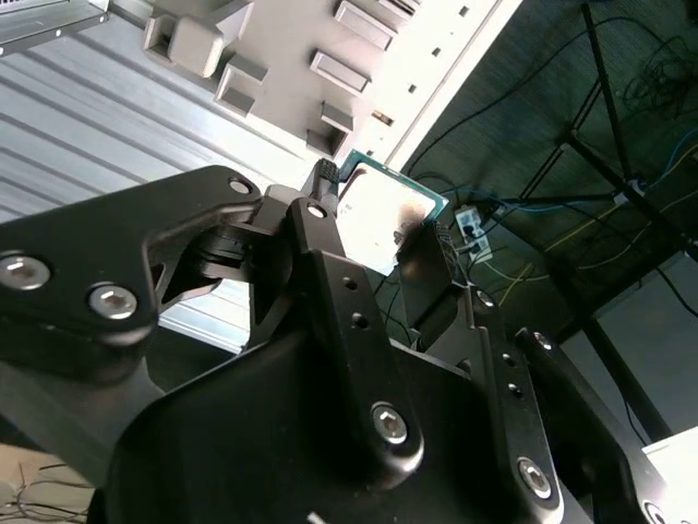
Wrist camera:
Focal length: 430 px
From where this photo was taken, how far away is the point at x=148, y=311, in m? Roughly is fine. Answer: That's 0.07 m.
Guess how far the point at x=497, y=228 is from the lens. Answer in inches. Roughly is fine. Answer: Around 58 in.
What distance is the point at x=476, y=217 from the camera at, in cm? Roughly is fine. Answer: I'd say 146 cm.
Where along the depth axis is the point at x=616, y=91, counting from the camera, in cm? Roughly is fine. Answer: Around 124 cm.
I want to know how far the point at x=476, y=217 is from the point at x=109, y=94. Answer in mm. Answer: About 1230 mm, straight-line.
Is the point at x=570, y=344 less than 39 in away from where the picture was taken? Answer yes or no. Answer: No.
